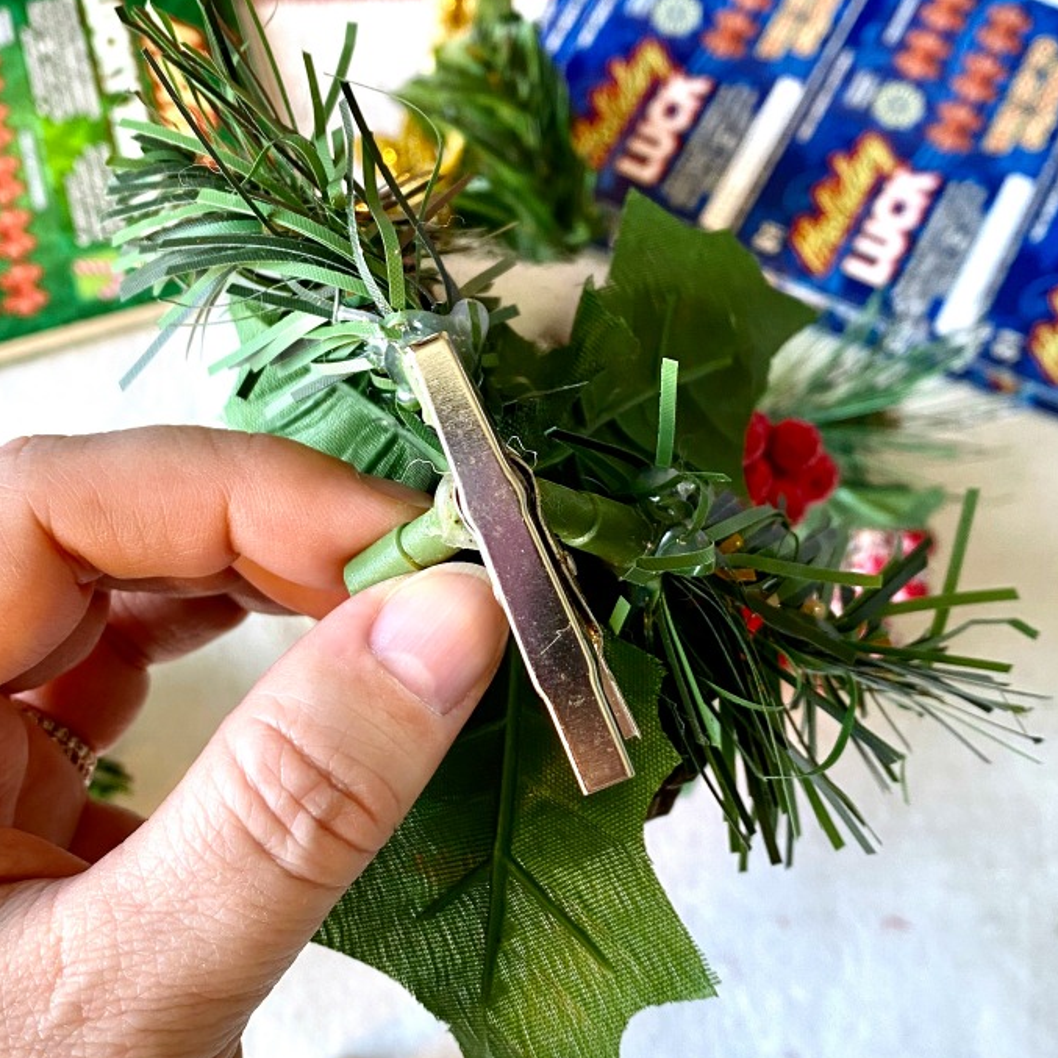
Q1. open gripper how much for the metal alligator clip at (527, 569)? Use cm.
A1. 0.8

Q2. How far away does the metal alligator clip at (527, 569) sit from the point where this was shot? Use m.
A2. 0.173

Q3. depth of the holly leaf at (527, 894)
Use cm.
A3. 19.9

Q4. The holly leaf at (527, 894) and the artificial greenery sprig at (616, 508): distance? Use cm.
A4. 4.8

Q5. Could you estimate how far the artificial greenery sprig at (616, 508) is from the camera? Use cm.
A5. 18.5

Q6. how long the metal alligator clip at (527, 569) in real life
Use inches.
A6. 1.9

